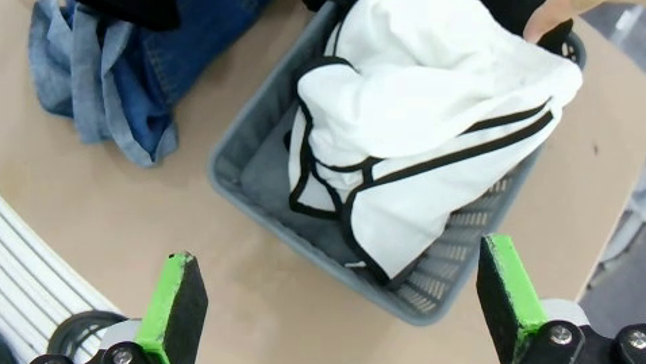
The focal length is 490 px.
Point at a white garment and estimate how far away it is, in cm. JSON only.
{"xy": [425, 102], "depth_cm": 37.9}
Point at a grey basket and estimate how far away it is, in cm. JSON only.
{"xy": [257, 183], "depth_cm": 48.3}
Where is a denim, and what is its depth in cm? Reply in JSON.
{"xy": [112, 75], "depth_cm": 41.6}
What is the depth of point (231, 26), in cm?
48.3
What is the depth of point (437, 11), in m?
0.408
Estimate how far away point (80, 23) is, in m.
0.393
